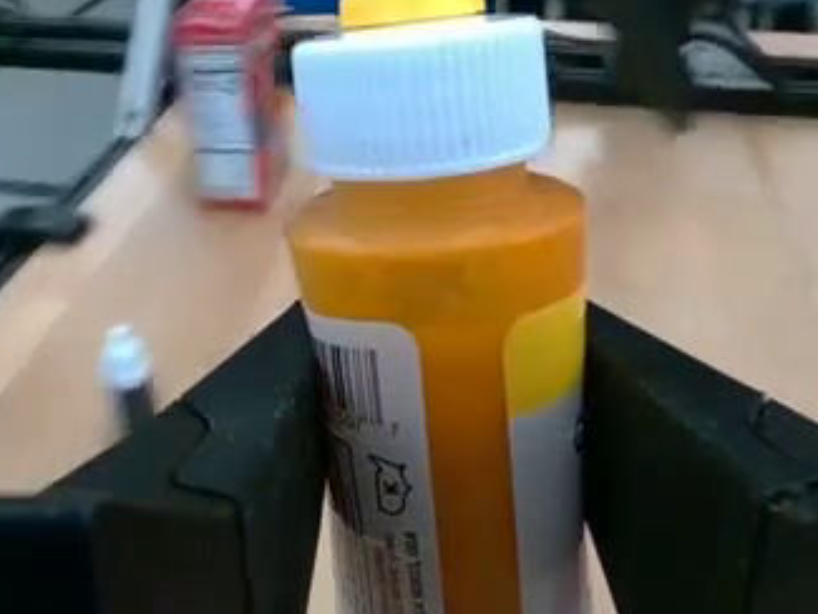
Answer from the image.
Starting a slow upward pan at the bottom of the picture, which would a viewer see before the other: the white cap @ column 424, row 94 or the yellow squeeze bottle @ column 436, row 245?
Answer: the yellow squeeze bottle
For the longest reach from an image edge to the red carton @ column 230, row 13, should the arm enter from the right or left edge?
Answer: right
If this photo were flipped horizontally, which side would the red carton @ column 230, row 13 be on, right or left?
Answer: right
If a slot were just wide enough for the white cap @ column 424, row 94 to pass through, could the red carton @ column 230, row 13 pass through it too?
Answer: no
